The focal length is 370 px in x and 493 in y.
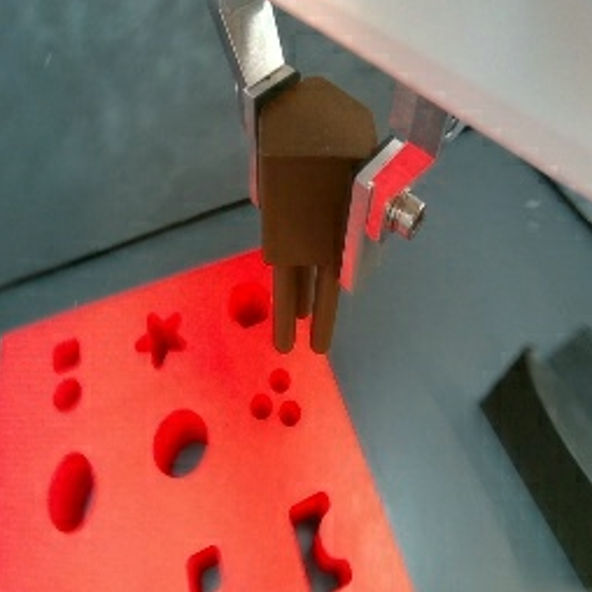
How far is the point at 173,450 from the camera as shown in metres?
0.272

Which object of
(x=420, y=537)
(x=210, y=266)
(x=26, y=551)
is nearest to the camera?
(x=26, y=551)

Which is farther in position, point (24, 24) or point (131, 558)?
point (24, 24)

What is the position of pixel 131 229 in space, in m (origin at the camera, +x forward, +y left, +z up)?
(0.376, 0.171, 0.052)

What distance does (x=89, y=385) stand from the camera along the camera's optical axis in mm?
257

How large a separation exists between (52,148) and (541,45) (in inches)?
15.90

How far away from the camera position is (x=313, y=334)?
0.599 feet

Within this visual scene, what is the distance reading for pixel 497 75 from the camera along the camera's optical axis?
0.206ft

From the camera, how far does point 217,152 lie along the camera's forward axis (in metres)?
0.395

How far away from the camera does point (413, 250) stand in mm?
402

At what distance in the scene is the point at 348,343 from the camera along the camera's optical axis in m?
0.344

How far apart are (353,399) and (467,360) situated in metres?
0.116

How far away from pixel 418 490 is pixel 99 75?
0.403 meters

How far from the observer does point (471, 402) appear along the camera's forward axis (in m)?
0.323

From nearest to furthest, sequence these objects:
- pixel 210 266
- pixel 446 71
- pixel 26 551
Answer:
pixel 446 71 → pixel 26 551 → pixel 210 266

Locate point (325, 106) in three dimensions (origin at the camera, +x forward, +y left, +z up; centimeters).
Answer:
(13.1, -1.0, 5.1)

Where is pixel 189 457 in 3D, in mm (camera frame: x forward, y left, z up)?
(281, 83, -95)

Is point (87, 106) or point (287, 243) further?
point (87, 106)

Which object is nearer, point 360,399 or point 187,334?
point 187,334

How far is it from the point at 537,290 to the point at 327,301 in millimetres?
325

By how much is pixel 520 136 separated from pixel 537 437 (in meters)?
0.268

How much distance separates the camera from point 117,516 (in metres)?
0.220

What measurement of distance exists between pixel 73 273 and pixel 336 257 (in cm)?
32.6
